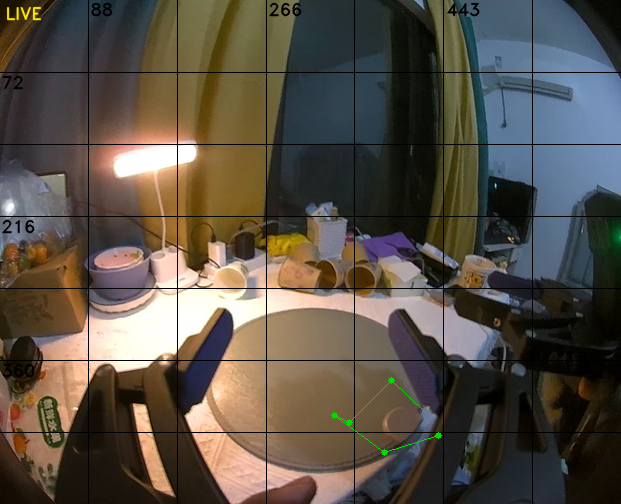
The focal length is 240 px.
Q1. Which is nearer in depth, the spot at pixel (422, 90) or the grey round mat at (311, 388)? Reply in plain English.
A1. The grey round mat at (311, 388), it seems.

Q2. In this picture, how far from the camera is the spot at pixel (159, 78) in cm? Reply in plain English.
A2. Looks like 32.2 cm.

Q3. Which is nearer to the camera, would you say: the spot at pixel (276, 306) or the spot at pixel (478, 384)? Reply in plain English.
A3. The closer one is the spot at pixel (478, 384).

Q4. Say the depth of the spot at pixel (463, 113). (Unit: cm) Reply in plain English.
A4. It's about 92.6 cm away.

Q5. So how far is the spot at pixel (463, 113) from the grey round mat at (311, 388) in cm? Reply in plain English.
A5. ~140.4 cm

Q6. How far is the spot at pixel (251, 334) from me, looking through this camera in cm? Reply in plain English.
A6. 37.2 cm.

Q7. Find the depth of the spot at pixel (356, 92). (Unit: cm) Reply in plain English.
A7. The camera is 87.8 cm from the spot at pixel (356, 92).

